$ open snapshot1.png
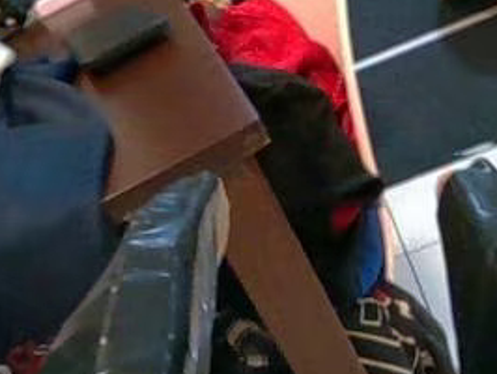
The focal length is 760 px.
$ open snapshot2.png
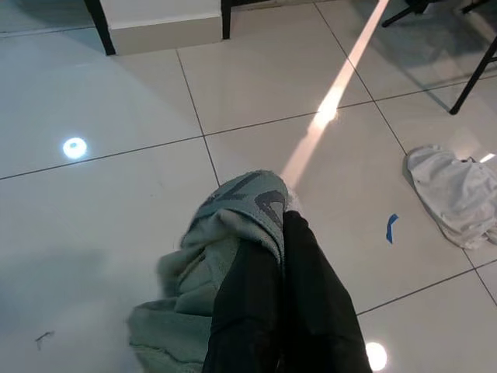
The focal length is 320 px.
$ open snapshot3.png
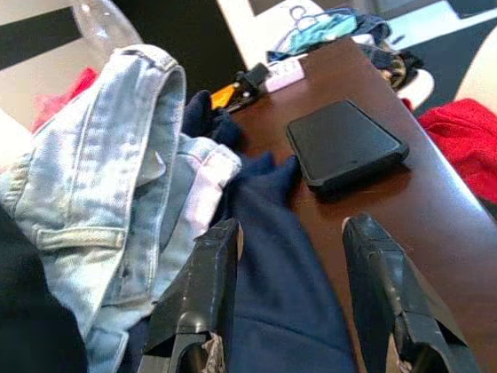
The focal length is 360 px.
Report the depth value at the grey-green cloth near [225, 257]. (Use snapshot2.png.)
around 98mm
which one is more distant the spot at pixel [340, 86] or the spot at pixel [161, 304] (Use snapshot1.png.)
the spot at pixel [340, 86]
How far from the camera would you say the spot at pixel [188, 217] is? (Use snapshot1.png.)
around 89mm
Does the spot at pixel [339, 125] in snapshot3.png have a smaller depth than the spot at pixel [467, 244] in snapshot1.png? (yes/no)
no
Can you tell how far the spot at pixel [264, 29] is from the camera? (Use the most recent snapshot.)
around 1219mm
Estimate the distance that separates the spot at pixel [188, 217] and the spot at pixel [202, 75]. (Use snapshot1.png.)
around 395mm
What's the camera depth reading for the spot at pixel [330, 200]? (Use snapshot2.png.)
around 855mm
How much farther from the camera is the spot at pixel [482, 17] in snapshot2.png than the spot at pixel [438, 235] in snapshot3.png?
1105mm
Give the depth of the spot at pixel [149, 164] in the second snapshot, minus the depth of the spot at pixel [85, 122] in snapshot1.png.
363mm
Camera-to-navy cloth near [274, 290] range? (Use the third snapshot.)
around 186mm
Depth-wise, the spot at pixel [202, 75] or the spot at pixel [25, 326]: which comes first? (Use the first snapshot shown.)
the spot at pixel [25, 326]
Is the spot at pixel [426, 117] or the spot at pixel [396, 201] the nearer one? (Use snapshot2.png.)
the spot at pixel [396, 201]
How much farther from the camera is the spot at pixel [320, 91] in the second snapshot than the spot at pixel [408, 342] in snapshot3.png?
939mm
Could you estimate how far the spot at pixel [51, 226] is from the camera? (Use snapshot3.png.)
around 211mm
